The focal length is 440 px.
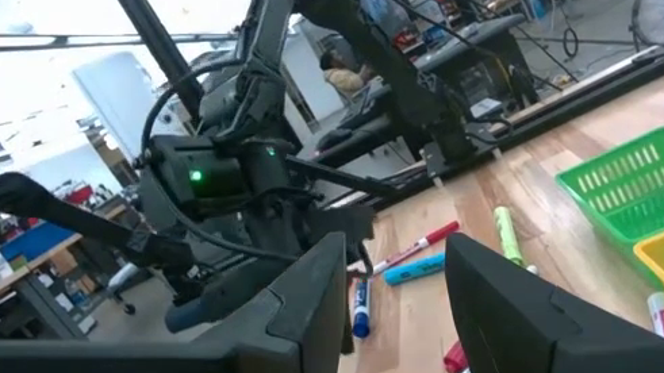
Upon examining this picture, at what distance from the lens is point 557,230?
442mm

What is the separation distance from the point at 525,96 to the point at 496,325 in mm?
1672

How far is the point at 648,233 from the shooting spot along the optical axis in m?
0.39

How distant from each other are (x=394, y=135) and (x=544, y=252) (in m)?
0.81

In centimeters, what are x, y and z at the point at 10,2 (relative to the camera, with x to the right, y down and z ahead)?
(-249.3, -143.4, 347.0)

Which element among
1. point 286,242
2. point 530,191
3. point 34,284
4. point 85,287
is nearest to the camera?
point 286,242

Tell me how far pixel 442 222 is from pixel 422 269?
124mm

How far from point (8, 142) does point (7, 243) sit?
135.5 centimetres

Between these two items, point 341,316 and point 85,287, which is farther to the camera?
point 85,287

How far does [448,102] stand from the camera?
0.71 m

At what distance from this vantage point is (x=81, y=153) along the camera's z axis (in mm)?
4250

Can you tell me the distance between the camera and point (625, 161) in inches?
15.91

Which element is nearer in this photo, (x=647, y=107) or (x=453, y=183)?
(x=647, y=107)

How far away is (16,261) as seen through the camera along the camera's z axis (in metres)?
3.16

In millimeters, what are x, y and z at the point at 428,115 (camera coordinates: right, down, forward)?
(155, -114, 699)

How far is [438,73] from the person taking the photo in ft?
3.79

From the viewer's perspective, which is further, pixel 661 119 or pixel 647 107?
pixel 647 107

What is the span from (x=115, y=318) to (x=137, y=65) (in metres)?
2.19

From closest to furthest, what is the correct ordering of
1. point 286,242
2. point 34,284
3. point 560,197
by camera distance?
point 286,242 → point 560,197 → point 34,284

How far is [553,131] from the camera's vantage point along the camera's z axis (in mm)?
674

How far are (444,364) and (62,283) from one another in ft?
13.16

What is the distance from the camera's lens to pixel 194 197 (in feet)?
1.16

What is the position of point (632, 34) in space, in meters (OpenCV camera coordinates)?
(2.197, -1.112, 3.057)
